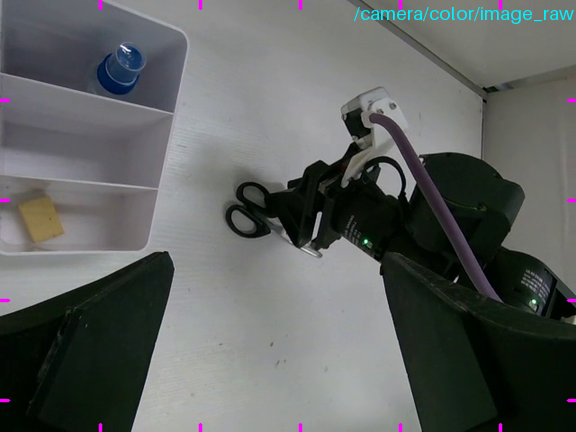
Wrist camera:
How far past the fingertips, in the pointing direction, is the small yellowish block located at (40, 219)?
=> ~92 millimeters
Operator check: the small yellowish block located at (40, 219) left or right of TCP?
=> left
